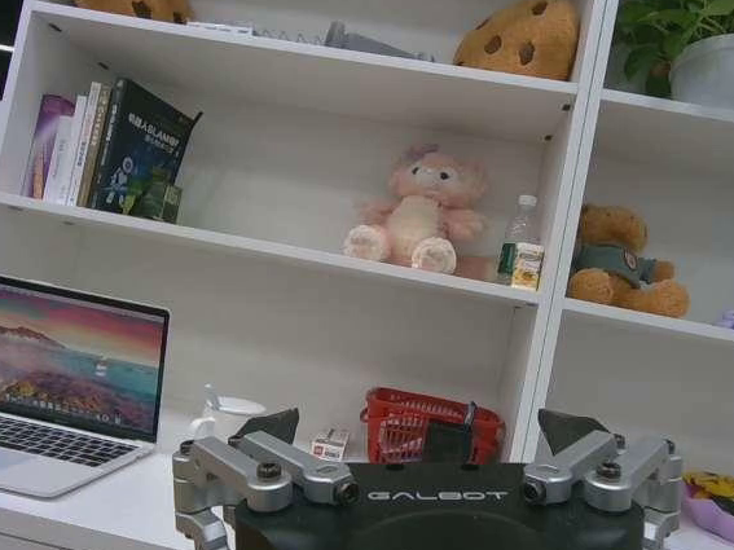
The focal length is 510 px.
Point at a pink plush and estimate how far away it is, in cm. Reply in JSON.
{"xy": [411, 231], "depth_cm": 92.3}
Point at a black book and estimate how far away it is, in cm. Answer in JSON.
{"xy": [146, 131], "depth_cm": 99.5}
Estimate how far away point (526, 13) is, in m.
0.927
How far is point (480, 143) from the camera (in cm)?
106.4
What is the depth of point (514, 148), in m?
1.060
